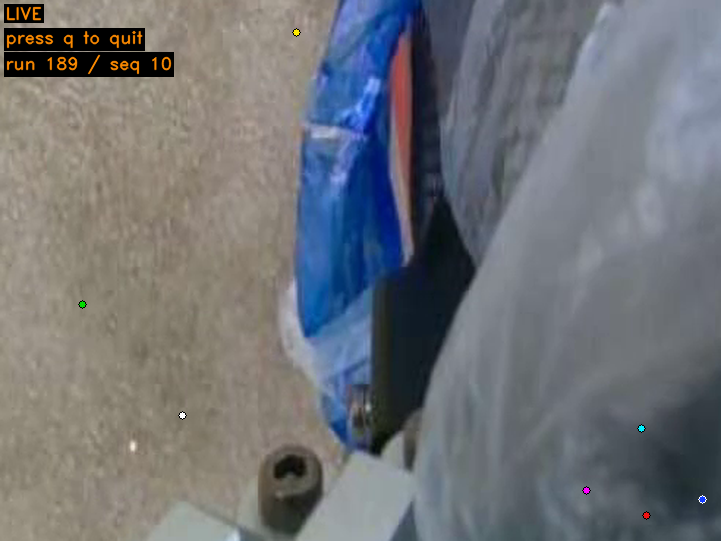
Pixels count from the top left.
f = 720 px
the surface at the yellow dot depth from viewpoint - 14 in
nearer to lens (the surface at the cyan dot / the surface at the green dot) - the surface at the cyan dot
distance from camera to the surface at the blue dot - 2 in
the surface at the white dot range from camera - 13 in
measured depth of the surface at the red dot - 2 in
